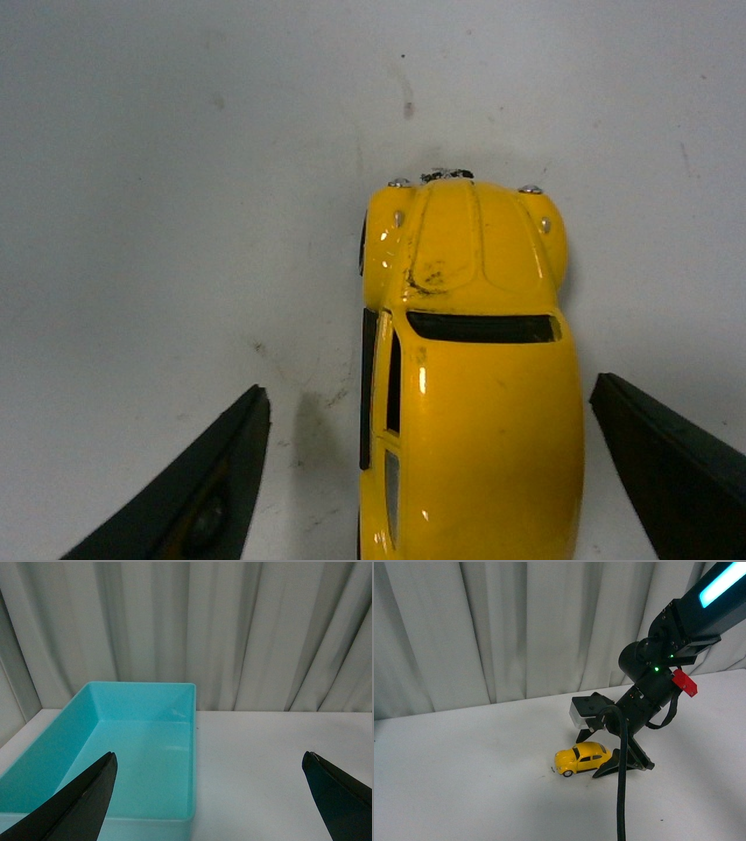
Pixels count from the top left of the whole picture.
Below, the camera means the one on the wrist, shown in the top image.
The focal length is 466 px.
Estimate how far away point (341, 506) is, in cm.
11.9
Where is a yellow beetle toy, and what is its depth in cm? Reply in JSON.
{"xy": [472, 386], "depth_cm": 8.6}
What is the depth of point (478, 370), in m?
0.087
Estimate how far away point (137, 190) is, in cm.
12.9
